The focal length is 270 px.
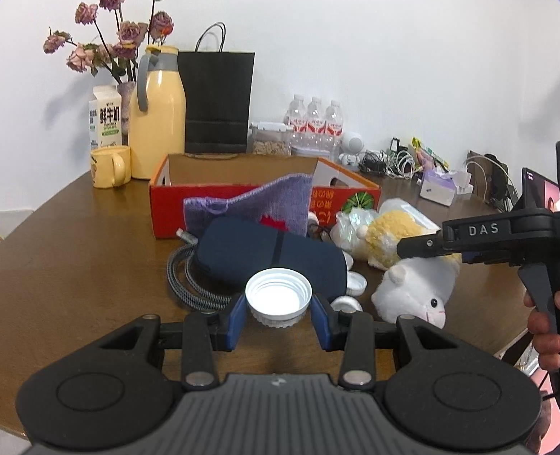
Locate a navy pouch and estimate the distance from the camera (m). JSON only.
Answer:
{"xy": [267, 254], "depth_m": 0.238}

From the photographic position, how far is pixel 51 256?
0.828 feet

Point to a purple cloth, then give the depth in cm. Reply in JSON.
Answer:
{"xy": [253, 206], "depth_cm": 28.6}

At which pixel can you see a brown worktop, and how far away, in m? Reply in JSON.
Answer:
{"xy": [65, 267], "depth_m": 0.241}

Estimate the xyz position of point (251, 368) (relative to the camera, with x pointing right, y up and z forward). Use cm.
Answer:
(-2.1, -10.2, 17.7)

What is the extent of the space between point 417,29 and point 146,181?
44.31 inches

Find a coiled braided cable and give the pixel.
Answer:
(188, 281)

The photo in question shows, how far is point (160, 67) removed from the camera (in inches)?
19.10

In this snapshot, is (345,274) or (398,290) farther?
(345,274)

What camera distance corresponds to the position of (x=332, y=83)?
816 mm

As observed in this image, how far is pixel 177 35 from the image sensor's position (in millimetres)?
631

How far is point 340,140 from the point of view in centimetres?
86.5

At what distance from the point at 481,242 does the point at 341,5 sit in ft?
3.153

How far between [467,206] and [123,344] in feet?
2.998

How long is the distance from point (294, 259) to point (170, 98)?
495 millimetres

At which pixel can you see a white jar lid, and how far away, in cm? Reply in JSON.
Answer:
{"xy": [279, 294], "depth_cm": 15.6}

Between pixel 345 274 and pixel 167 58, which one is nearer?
pixel 345 274

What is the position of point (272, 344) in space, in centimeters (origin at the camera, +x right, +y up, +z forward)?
(-0.6, -9.3, 20.0)

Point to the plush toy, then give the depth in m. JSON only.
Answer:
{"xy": [418, 292], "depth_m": 0.185}

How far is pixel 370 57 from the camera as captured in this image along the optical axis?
797 mm

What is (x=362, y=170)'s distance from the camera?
0.895m

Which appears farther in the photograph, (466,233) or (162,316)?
(162,316)

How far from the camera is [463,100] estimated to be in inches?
37.26
